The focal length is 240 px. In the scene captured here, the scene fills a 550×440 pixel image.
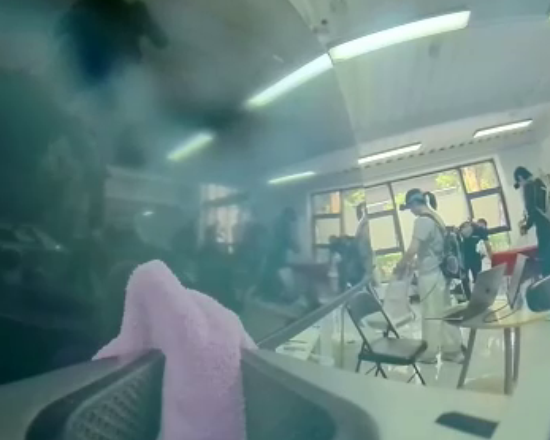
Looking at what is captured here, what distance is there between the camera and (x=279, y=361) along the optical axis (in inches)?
3.73

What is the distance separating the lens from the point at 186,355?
0.299 ft

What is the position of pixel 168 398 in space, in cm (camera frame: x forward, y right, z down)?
(8.5, -4.3, 8.2)

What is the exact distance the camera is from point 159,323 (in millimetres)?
93

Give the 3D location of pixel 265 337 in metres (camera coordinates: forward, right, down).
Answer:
(0.200, -0.004, 0.104)

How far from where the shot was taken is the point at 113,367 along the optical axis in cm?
6.8

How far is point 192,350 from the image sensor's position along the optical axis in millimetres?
93

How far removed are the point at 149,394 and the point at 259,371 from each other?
0.050 meters

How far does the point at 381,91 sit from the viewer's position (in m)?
3.015

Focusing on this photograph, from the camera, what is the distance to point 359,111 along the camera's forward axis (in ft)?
11.257

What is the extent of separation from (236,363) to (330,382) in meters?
0.047

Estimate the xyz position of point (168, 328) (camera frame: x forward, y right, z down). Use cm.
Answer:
(9.3, -4.5, 4.9)

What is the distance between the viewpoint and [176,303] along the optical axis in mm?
99

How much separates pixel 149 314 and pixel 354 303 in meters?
1.939

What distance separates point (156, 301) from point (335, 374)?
80 millimetres

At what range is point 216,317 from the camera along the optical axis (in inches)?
4.28
